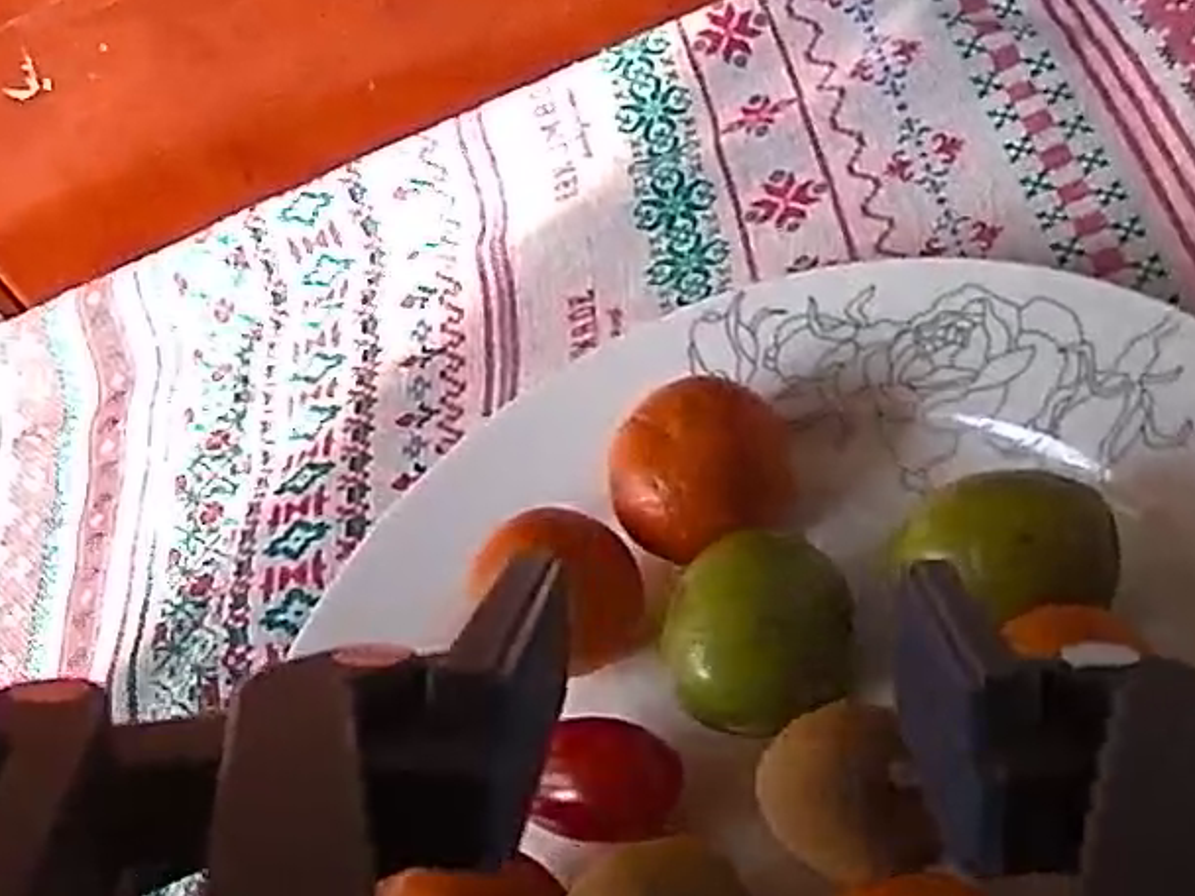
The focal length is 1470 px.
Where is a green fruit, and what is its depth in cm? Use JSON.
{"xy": [763, 625], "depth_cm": 21.9}
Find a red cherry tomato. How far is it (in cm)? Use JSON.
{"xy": [612, 784], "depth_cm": 21.6}
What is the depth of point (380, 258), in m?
0.366
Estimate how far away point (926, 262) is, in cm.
27.7
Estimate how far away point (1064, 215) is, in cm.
29.2
